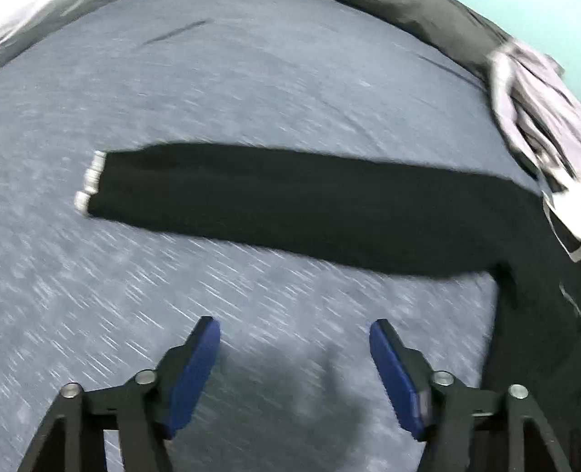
farther target (the spot at pixel (273, 96), the spot at pixel (221, 181)) ... the spot at pixel (273, 96)
the spot at pixel (256, 237) distance from lens ... 20 centimeters
viewer distance to the spot at pixel (93, 362) ... 13 centimeters
Euclidean distance the spot at pixel (273, 96) to the spot at pixel (110, 186) ... 20 centimeters
the spot at pixel (254, 293) depth ... 18 centimeters
distance camera to the spot at pixel (393, 33) ... 54 centimeters
the spot at pixel (110, 186) depth value ... 18 centimeters
estimated 3D distance, the spot at pixel (393, 33) to the spot at pixel (254, 293) ... 72 centimeters
